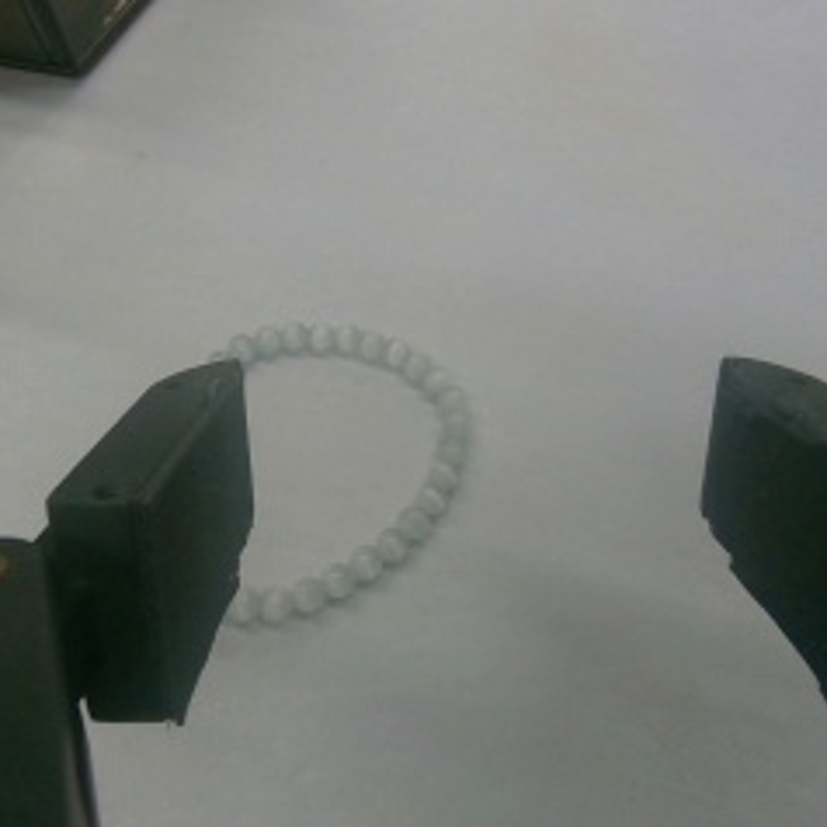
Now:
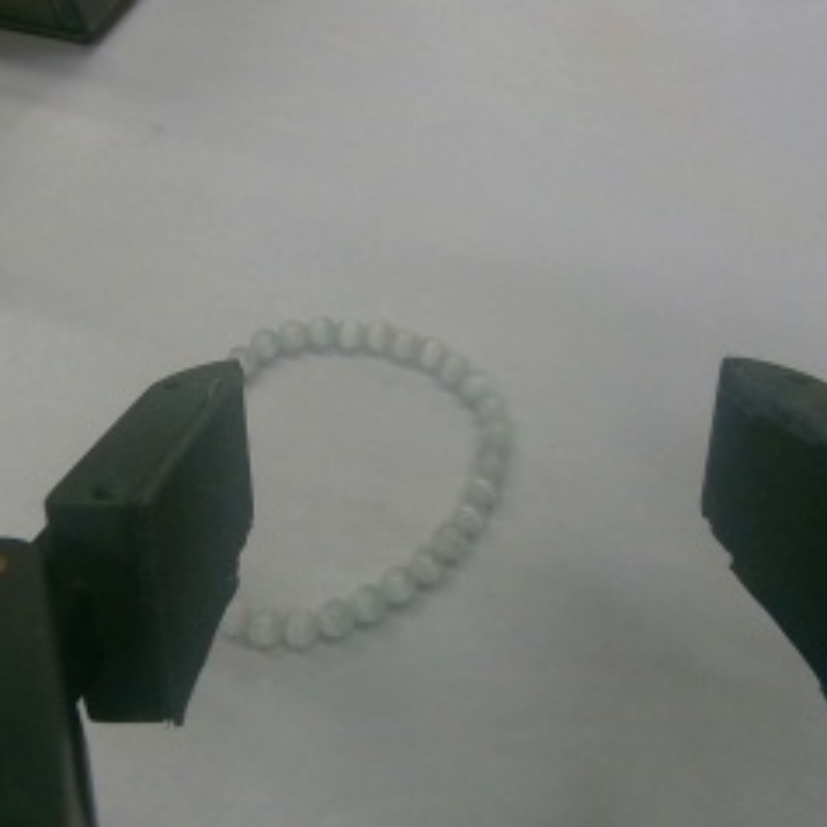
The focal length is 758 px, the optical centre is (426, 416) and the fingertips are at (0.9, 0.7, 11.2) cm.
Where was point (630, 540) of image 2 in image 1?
[585, 520]
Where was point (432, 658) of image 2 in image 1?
[398, 630]
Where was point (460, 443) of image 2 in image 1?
[423, 434]
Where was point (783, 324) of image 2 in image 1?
[734, 324]
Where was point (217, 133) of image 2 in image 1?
[198, 157]
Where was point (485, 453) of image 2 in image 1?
[447, 442]
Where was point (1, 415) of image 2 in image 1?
out of view
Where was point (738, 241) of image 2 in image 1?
[691, 247]
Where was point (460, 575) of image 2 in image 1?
[423, 553]
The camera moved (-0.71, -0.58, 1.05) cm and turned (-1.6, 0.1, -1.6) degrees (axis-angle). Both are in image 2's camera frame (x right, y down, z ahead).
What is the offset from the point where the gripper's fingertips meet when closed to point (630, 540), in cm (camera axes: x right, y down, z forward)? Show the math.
Same point in image 1: (585, 520)
Lens distortion: small
With the camera's turn undone = (585, 520) rotated by (1.6, -0.1, 1.6) degrees = (580, 503)
Shift in x = 580 - 630 = -50 px
Pixels from centre = 580 - 426 = 154 px
Depth = (focal length * move right - pixels from centre * move ahead) / shift = (758 * (-0.71) - 154 * 1.05) / (-50) = (-538.18 - 161.7) / (-50) = -699.88 / (-50) = 14.0 cm
Right of the camera = (x - centre x) * depth / focal length = (630 - 426) * 14.0 / 758 = 3.8 cm
Down from the camera = (y - centre y) * depth / focal length = (540 - 416) * 14.0 / 758 = 2.3 cm
Offset = (right, down, depth) - fingertips = (3.8, 2.3, 14.0) - (0.9, 0.7, 11.2) = (2.9, 1.6, 2.8) cm
Between the fingers? no
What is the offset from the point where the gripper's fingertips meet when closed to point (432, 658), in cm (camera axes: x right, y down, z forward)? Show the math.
Same point in image 1: (398, 630)
Lens distortion: small
With the camera's turn undone = (398, 630) rotated by (1.6, -0.1, 1.6) degrees = (391, 606)
Shift in y = 606 - 658 = -52 px
Pixels from centre = 606 - 416 = 190 px
Depth = (focal length * move down - pixels from centre * move ahead) / shift = (758 * (-0.58) - 190 * 1.05) / (-52) = (-439.64 - 199.5) / (-52) = -639.14 / (-52) = 12.3 cm
Right of the camera = (x - centre x) * depth / focal length = (432 - 426) * 12.3 / 758 = 0.1 cm
Down from the camera = (y - centre y) * depth / focal length = (658 - 416) * 12.3 / 758 = 3.9 cm
Offset = (right, down, depth) - fingertips = (0.1, 3.9, 12.3) - (0.9, 0.7, 11.2) = (-0.8, 3.2, 1.1) cm
Between the fingers? no
